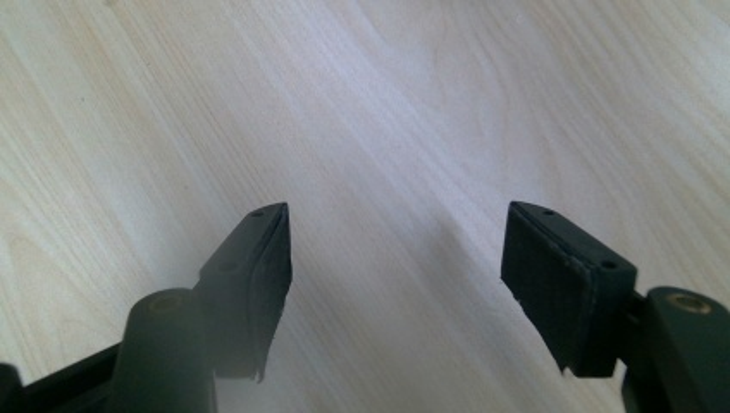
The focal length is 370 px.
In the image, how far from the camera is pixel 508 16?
0.475ft

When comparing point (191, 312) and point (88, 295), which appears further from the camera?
point (88, 295)

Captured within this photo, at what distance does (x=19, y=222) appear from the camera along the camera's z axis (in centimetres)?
14.2

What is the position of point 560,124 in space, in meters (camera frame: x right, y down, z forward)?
(0.075, -0.032, 0.142)

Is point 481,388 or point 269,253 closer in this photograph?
point 269,253

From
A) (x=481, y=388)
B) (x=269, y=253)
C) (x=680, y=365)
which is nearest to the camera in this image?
(x=680, y=365)

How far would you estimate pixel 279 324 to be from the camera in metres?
0.139

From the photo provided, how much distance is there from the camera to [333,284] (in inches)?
5.49

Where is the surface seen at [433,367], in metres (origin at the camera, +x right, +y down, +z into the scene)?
(0.026, 0.059, 0.137)

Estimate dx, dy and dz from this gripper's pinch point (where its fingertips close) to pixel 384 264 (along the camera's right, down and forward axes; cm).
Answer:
(-0.1, 1.3, 2.7)

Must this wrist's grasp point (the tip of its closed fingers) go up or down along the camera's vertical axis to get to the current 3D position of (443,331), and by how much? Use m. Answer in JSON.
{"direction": "down", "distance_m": 0.038}

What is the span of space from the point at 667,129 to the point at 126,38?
0.697 ft

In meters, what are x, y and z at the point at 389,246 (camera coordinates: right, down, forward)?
(0.010, 0.015, 0.140)

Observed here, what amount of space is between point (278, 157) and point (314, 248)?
37mm

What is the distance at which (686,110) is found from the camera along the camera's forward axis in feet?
0.466

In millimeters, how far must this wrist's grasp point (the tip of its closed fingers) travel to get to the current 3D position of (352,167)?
40

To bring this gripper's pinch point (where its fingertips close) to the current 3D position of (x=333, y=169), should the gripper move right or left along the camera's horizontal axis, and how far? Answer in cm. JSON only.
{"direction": "left", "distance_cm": 2.0}

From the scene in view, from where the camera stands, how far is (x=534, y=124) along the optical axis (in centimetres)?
14.2

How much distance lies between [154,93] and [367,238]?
0.100 m

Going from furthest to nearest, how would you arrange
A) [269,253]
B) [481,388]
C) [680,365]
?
[481,388] > [269,253] > [680,365]

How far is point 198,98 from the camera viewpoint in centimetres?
14.4

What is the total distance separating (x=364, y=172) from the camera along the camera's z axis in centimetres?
14.2

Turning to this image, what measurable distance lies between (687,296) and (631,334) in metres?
0.011

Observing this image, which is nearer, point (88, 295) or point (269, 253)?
point (269, 253)

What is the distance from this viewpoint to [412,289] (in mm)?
139

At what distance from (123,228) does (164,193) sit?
2.0cm

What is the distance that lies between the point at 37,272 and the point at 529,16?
21.3 centimetres
